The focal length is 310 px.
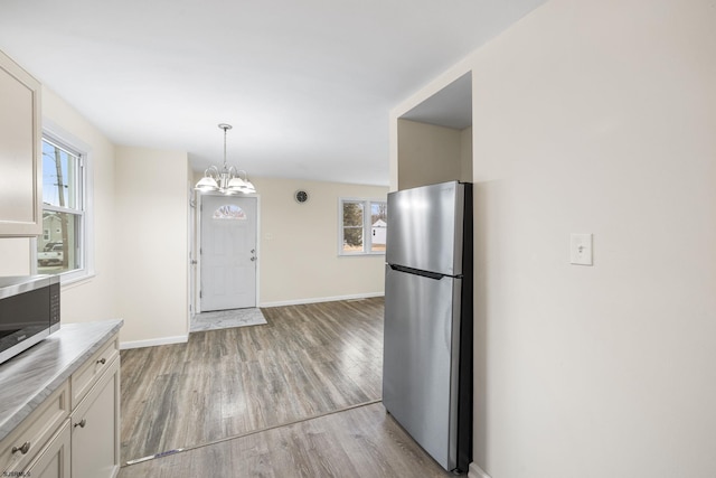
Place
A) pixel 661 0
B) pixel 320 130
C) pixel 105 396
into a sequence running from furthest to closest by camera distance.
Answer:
pixel 320 130, pixel 105 396, pixel 661 0

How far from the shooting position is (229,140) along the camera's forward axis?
328 cm

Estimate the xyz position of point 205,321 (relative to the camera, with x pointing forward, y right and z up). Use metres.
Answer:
(4.60, -2.26, -1.22)

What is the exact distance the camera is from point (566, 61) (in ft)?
4.14

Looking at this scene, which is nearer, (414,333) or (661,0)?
(661,0)

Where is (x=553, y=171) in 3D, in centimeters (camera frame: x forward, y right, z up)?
(131, 82, 28)

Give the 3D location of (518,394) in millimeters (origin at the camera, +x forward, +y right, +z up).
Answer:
(1458, 752, -729)

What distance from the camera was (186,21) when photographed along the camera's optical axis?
4.71 feet

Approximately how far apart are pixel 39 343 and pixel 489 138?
7.43 feet

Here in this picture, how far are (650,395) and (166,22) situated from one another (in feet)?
7.95

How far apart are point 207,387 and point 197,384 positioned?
13cm

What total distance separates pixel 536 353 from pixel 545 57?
1.29 m

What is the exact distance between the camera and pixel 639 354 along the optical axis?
1042mm

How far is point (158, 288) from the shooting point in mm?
3611

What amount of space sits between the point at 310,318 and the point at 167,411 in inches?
104

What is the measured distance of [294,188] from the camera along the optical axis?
570 centimetres

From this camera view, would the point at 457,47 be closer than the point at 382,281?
Yes

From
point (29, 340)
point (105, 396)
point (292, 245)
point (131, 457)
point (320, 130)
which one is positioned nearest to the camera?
point (29, 340)

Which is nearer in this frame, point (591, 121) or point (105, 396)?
point (591, 121)

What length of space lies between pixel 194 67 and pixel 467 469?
277 cm

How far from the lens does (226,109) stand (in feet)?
8.00

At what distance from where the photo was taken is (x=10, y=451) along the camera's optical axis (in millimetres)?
831

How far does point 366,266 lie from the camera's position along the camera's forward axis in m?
6.34
